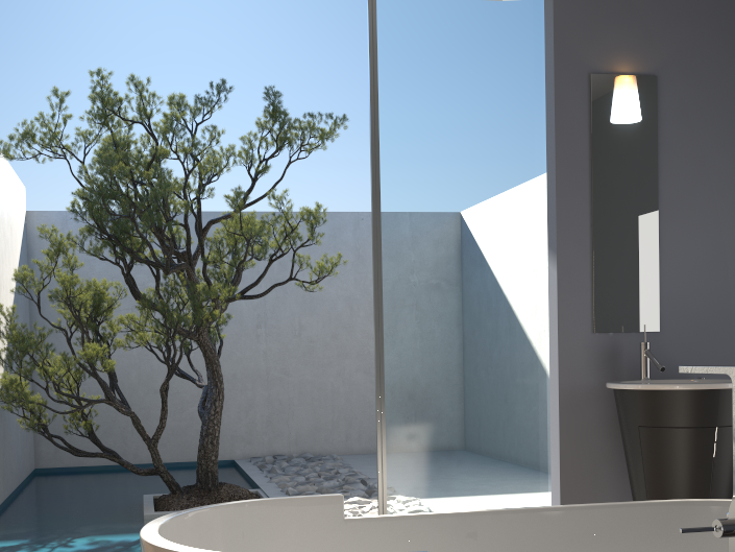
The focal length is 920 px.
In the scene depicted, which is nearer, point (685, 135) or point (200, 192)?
point (685, 135)

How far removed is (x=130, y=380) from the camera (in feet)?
32.3

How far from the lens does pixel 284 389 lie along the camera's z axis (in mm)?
10246

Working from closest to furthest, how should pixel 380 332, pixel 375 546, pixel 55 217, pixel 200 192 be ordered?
pixel 375 546
pixel 380 332
pixel 200 192
pixel 55 217

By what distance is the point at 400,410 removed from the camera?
451 centimetres

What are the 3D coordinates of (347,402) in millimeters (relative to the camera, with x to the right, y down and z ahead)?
(-223, 1432, 10416)

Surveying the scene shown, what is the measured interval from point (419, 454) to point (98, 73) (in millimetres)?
3713

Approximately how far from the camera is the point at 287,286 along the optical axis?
1036 cm

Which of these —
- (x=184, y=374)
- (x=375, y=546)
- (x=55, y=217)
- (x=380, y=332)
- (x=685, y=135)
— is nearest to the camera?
(x=375, y=546)

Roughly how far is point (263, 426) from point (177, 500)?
3229mm

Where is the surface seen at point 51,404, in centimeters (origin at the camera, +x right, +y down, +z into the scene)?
(-339, 136, 963)

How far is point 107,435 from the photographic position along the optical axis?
9737mm

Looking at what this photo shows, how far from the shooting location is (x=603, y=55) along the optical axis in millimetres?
4797

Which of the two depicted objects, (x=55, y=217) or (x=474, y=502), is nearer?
(x=474, y=502)

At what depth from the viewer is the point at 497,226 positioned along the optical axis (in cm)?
471

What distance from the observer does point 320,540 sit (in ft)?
8.78

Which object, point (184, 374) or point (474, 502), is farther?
point (184, 374)

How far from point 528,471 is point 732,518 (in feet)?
8.68

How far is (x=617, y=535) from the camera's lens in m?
2.90

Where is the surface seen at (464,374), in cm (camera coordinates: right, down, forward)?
(48, 49, 461)

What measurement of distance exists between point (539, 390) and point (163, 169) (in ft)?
11.3

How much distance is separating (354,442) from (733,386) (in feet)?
28.1

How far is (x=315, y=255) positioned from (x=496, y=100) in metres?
5.87
